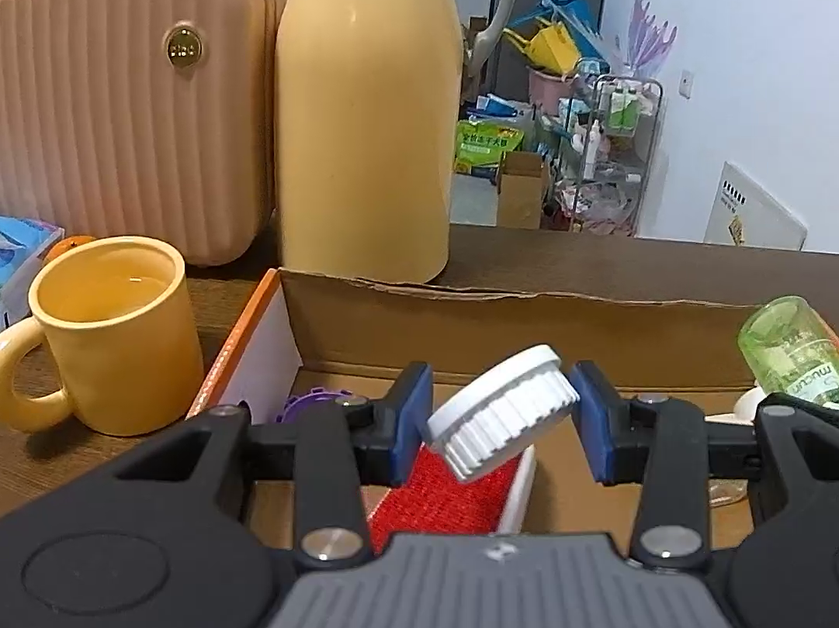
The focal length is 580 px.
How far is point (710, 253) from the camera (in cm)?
56.0
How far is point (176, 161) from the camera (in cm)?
36.1
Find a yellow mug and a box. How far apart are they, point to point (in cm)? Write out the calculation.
Yellow mug: pixel (98, 291), depth ≈ 28.8 cm
Box: pixel (521, 175), depth ≈ 215.7 cm
Offset across the image ≈ 39.6 cm
Depth offset = 215.7 − 28.8 = 186.9 cm
Distance = √(offset across the image² + depth offset²) = √(39.6² + 186.9²) = 191.0 cm
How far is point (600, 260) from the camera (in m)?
0.521
